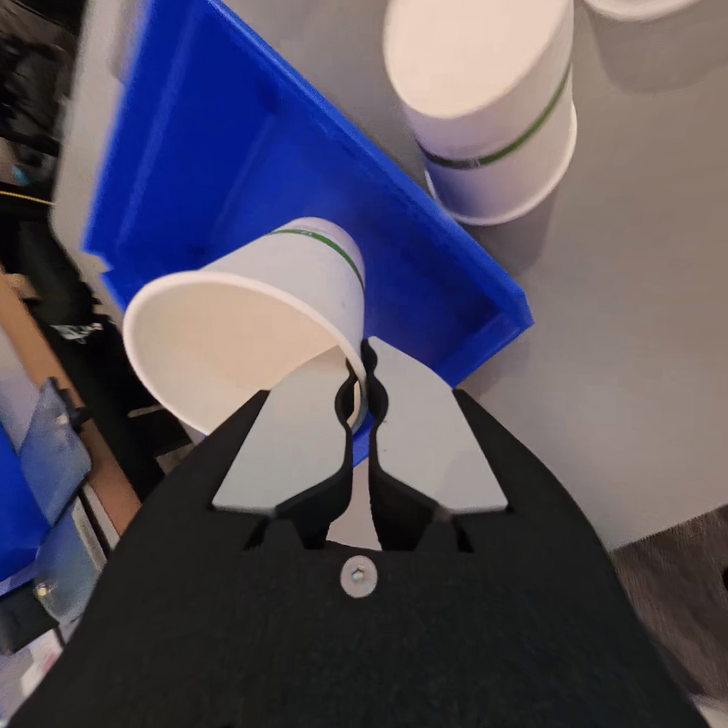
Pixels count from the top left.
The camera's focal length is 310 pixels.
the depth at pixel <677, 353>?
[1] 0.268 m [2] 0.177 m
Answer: [2] 0.177 m
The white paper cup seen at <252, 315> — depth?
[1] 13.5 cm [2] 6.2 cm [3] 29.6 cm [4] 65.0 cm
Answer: [1] 13.5 cm
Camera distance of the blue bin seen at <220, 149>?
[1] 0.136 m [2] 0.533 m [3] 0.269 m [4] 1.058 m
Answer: [3] 0.269 m
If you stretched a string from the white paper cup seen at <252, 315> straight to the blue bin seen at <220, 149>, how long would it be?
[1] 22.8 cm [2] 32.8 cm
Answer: [1] 22.8 cm
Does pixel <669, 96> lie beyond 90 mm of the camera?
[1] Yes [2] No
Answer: [1] Yes
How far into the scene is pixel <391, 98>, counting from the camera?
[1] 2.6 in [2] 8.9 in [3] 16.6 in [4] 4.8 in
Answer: [2] 8.9 in
